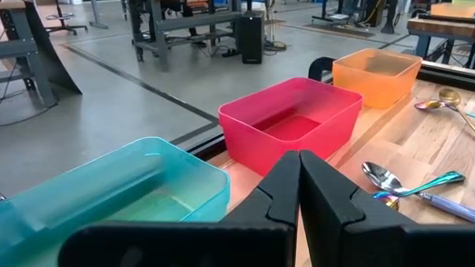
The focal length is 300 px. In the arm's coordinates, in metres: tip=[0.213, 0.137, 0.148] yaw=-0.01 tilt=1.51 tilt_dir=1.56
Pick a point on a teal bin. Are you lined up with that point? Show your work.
Teal bin: at (146, 183)
Spot straight below the gripper: below the image
Gap right in the image: about -0.145 m
Gap up in the image: about 0.161 m
Image right, in the arm's axes = (cos(yaw), sin(yaw)) = (cos(-0.01), sin(-0.01)) = (1.000, -0.010)
Image up, in the arm's axes = (-sin(yaw), cos(yaw)) = (0.010, 1.000)
Move = gap right * image right + gap up * image up = -0.145 * (1.000, -0.010) + 0.161 * (0.010, 1.000) = (-0.143, 0.162) m
Target = tip + move = (0.213, 0.137) + (-0.143, 0.162) = (0.070, 0.299) m
Distance to move = sqrt((-0.143)^2 + 0.162^2) = 0.216 m
Lined up (within 0.02 m)? 0.216 >= 0.02, so no
